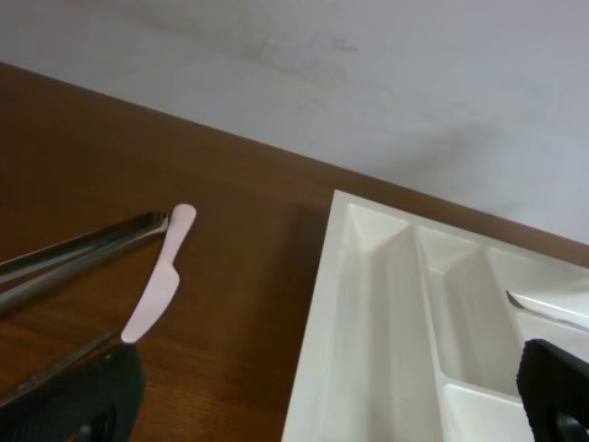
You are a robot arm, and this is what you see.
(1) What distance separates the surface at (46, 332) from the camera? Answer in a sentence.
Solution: The estimated depth of the surface at (46, 332) from the camera is 276mm.
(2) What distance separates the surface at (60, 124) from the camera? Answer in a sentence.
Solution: The estimated depth of the surface at (60, 124) from the camera is 522mm.
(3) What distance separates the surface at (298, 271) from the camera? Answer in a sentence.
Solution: The estimated depth of the surface at (298, 271) from the camera is 388mm.
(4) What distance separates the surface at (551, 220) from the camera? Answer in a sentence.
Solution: The estimated depth of the surface at (551, 220) from the camera is 612mm.
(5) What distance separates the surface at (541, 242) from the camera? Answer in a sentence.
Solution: The estimated depth of the surface at (541, 242) from the camera is 580mm.
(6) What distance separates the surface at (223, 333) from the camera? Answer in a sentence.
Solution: The estimated depth of the surface at (223, 333) from the camera is 307mm.
